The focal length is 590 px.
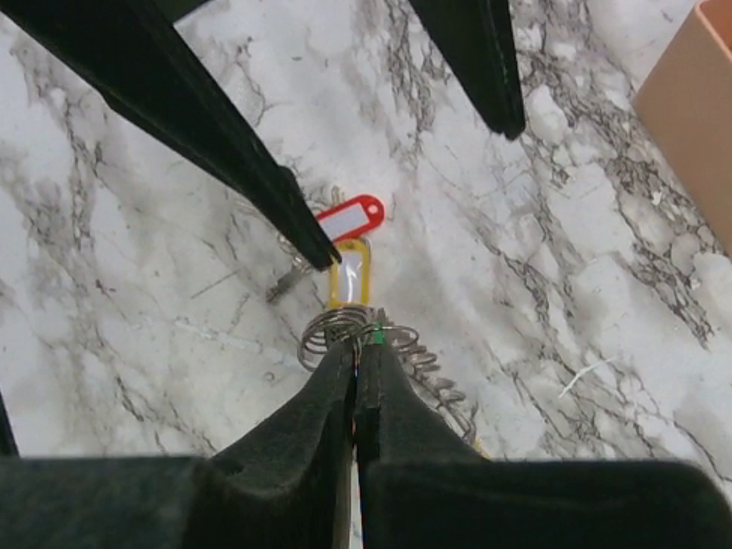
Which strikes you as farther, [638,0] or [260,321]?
[638,0]

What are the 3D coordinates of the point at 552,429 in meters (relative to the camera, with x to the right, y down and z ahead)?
(0.102, 0.085, 0.317)

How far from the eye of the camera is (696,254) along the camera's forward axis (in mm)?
335

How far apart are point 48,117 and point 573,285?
13.71 inches

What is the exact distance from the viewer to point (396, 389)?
0.353ft

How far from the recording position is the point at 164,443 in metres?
0.332

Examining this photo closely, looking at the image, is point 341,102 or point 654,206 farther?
point 341,102

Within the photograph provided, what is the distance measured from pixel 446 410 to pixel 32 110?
1.074 ft

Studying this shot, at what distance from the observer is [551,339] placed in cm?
32.9

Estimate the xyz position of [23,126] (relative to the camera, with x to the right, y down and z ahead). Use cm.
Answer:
(-22.3, -9.6, 39.0)

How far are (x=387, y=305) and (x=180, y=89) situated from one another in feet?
0.785

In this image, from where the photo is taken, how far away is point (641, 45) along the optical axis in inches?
14.64

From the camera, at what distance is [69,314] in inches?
13.99

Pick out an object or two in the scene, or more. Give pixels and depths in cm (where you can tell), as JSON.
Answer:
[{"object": "yellow tag", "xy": [353, 278], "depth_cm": 34.1}, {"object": "red tag", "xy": [350, 218], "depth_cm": 35.1}, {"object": "keyring", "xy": [423, 353]}]

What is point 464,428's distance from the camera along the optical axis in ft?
1.054

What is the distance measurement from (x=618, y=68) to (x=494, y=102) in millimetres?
266

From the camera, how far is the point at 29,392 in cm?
34.5

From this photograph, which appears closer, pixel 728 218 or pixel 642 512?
pixel 642 512
